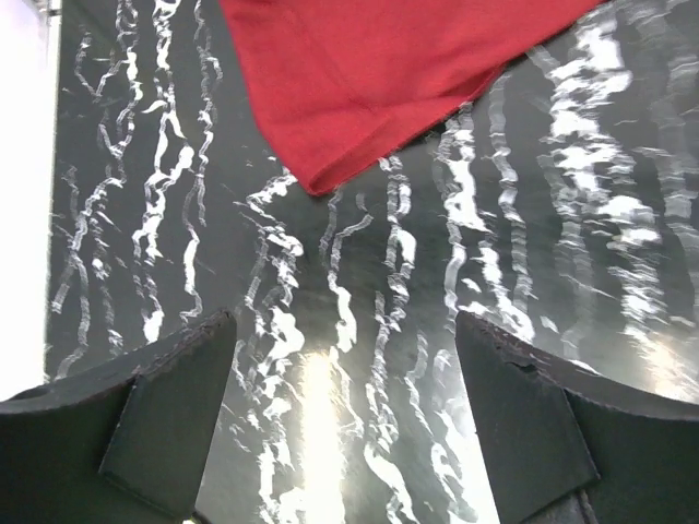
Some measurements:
How much distance separates the camera from point (58, 487)?
Point (58, 487) sits about 61 millimeters away.
depth of point (57, 282)
403 millimeters from the camera.
Camera-to-point (286, 193) range?
385 millimeters.
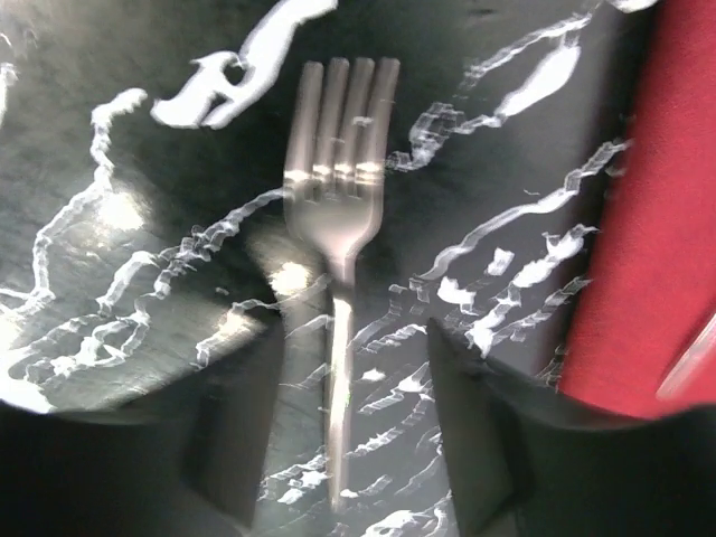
How much distance separates the camera from point (76, 66)?
Point (76, 66) sits about 94 millimeters away.
depth of point (24, 382)
134 millimeters from the camera.
Camera-to-point (112, 324) range?
132 millimeters.
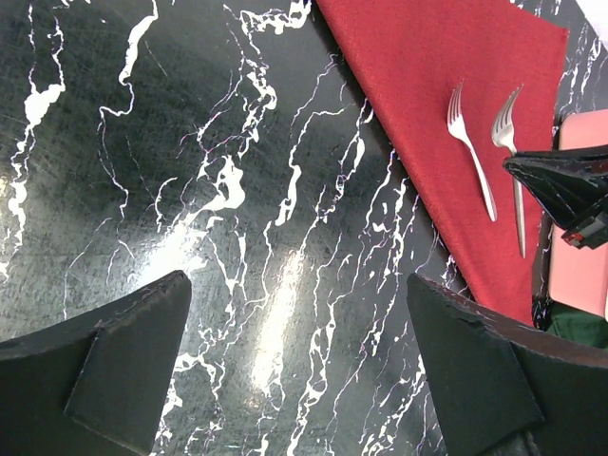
How much distance separates the camera from point (89, 213)?
Point (89, 213) sits about 234 millimeters away.
depth of point (578, 283)
543 millimeters from the camera.
Camera-to-point (238, 103) range?
276 millimeters.
